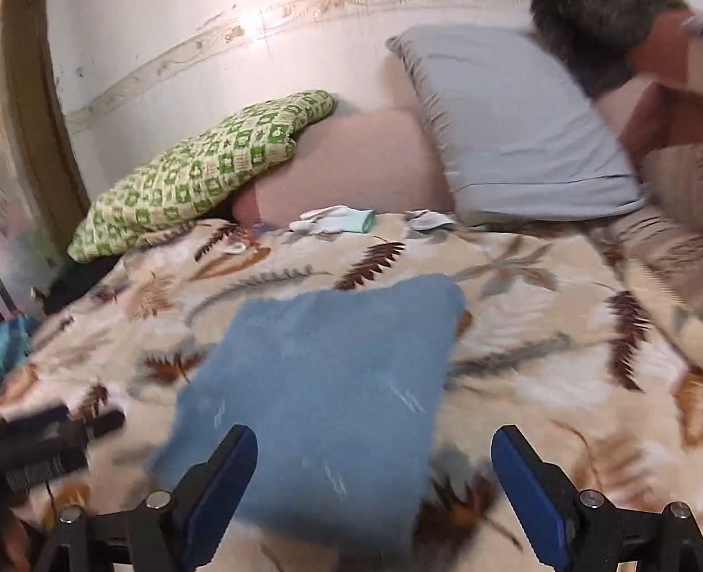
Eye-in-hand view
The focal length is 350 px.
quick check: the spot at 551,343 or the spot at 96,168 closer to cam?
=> Between the spot at 551,343 and the spot at 96,168, the one more in the foreground is the spot at 551,343.
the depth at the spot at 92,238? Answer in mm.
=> Measured from the camera, the spot at 92,238 is 679 millimeters away.
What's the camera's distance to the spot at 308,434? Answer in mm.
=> The scene depth at the spot at 308,434 is 251 millimeters.
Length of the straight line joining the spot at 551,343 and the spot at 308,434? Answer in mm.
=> Measured point to point, the spot at 551,343 and the spot at 308,434 are 279 millimeters apart.
